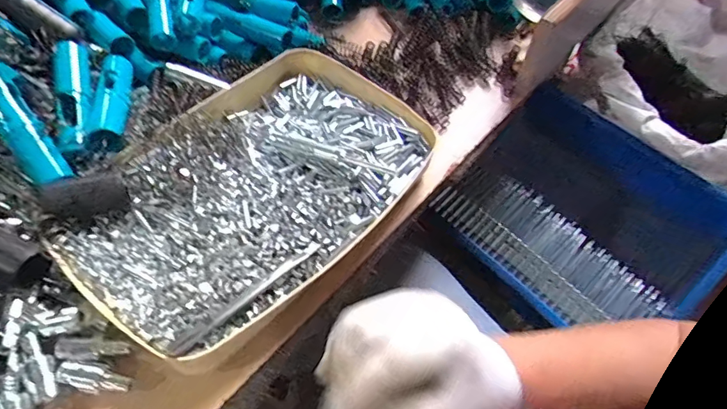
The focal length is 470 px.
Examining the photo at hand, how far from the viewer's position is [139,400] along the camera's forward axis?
0.371 m

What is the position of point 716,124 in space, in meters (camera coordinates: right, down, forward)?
(0.670, -0.152, 0.872)

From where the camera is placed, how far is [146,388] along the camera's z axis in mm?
375

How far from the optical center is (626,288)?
2.241 feet

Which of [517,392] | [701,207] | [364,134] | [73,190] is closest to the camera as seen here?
[517,392]

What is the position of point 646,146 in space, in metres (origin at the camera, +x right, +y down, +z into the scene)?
(0.424, -0.087, 0.690)

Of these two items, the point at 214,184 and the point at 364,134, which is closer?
the point at 214,184

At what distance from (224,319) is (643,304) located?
1.947 feet

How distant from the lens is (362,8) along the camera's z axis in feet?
2.220

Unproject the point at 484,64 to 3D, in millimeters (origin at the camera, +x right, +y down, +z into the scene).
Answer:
(163, -189, 625)

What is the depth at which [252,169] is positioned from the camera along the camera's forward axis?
46.6cm

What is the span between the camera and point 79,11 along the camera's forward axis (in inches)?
19.83

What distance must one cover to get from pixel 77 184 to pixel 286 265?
201mm

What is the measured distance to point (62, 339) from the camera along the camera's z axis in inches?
14.66

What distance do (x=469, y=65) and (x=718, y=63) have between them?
598 mm

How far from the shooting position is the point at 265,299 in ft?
1.242

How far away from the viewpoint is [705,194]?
2.150ft

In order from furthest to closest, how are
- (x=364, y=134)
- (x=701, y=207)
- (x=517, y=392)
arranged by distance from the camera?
1. (x=701, y=207)
2. (x=364, y=134)
3. (x=517, y=392)

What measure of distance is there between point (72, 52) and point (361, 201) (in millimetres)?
317

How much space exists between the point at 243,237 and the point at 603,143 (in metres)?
0.583

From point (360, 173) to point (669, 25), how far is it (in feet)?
2.826

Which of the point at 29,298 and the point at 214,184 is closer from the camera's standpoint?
the point at 29,298

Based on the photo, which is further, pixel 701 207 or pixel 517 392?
pixel 701 207
